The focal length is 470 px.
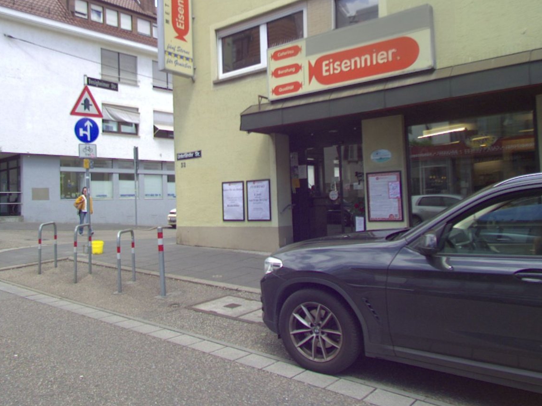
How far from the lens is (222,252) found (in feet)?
34.3

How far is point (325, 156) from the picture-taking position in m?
14.5

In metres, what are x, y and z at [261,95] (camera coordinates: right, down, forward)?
(-0.22, -2.30, 10.30)

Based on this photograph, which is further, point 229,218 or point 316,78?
point 229,218

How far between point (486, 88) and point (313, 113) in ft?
8.73

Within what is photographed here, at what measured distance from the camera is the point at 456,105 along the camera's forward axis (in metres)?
8.19

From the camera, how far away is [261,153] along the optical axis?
10281 mm

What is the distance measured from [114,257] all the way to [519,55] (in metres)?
7.93

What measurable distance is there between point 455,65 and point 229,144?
4.81m

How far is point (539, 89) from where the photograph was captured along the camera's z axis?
744 cm

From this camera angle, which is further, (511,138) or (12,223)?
(12,223)

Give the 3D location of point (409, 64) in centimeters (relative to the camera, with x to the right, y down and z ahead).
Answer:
(213, -209, 763)

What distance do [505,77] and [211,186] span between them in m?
6.35

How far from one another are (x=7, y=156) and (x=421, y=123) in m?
18.6

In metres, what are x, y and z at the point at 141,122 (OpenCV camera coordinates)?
(-6.89, -4.14, 24.17)

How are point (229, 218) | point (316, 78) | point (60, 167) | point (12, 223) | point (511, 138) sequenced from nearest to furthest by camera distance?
point (316, 78), point (229, 218), point (511, 138), point (12, 223), point (60, 167)

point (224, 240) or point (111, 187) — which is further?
point (111, 187)

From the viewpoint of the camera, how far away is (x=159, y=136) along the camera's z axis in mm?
30072

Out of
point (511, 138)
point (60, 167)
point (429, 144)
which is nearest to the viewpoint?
point (429, 144)

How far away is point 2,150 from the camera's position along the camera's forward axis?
18.5 m

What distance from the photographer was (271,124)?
29.4 ft

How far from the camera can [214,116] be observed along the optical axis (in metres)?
11.0

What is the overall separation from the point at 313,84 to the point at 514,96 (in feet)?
10.1
